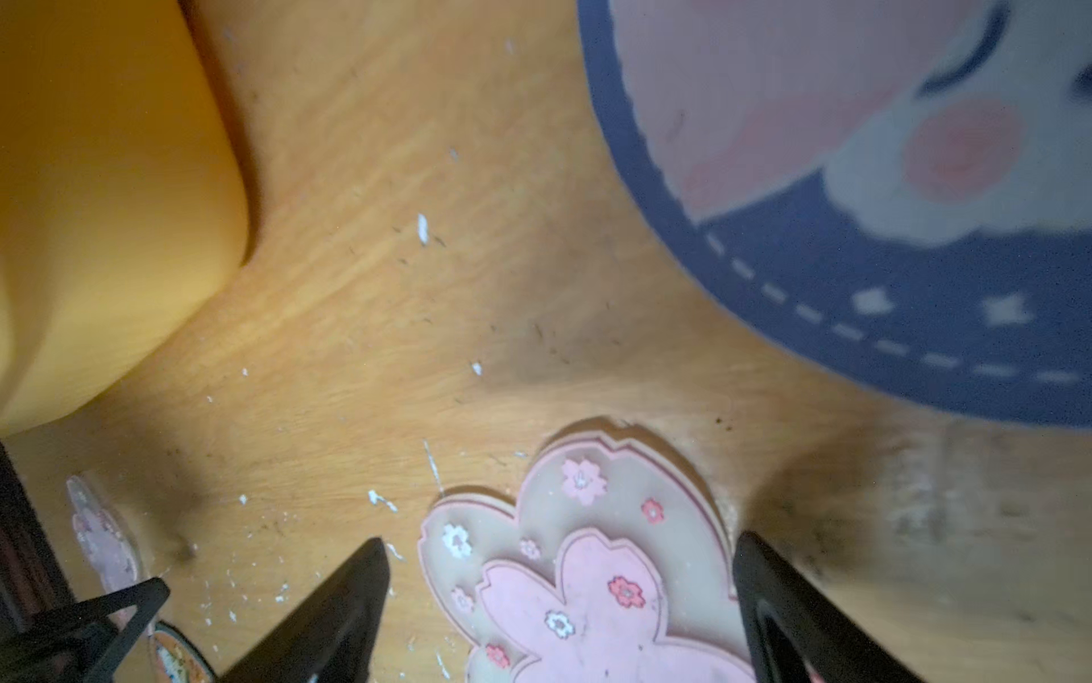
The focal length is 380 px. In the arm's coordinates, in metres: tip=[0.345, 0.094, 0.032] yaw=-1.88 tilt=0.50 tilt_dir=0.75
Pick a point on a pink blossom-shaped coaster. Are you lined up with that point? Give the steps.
Pink blossom-shaped coaster: at (590, 596)
Spot straight below the gripper: (584, 499)
Error right in the image ≈ 0.002 m
Error up in the image ≈ -0.034 m
Image right, in the arm's axes = (cos(yaw), sin(yaw)) = (cos(-1.88), sin(-1.88)) = (-0.304, -0.953)
Image up, in the arm's axes = (-sin(yaw), cos(yaw)) = (0.953, -0.304)
Move = error right × image right + error up × image up = 0.002 × (-0.304, -0.953) + (-0.034) × (0.953, -0.304) = (-0.033, 0.008) m
Target = tip + move = (0.345, 0.094) + (-0.033, 0.008) = (0.312, 0.102) m
Distance to move = √((-0.033)² + 0.008²) = 0.034 m
Lined up (within 0.02 m)? 0.034 ≥ 0.02, so no
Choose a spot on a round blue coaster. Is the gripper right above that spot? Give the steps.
Round blue coaster: at (885, 283)
Spot straight below the gripper: (584, 499)
Error right in the image ≈ 0.062 m
Error up in the image ≈ 0.064 m
Image right, in the arm's axes = (cos(yaw), sin(yaw)) = (cos(-1.88), sin(-1.88)) = (-0.304, -0.953)
Image up, in the arm's axes = (-sin(yaw), cos(yaw)) = (0.953, -0.304)
Move = error right × image right + error up × image up = 0.062 × (-0.304, -0.953) + 0.064 × (0.953, -0.304) = (0.042, -0.079) m
Target = tip + move = (0.345, 0.094) + (0.042, -0.079) = (0.387, 0.015) m
Distance to move = √(0.042² + (-0.079)²) = 0.089 m
Lined up (within 0.02 m)? 0.089 ≥ 0.02, so no
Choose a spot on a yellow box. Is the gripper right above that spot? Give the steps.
Yellow box: at (106, 177)
Spot straight below the gripper: (584, 499)
Error right in the image ≈ -0.142 m
Error up in the image ≈ 0.089 m
Image right, in the arm's axes = (cos(yaw), sin(yaw)) = (cos(-1.88), sin(-1.88)) = (-0.304, -0.953)
Image up, in the arm's axes = (-sin(yaw), cos(yaw)) = (0.953, -0.304)
Move = error right × image right + error up × image up = -0.142 × (-0.304, -0.953) + 0.089 × (0.953, -0.304) = (0.128, 0.108) m
Target = tip + move = (0.345, 0.094) + (0.128, 0.108) = (0.473, 0.202) m
Distance to move = √(0.128² + 0.108²) = 0.167 m
Lined up (within 0.02 m)? 0.167 ≥ 0.02, so no
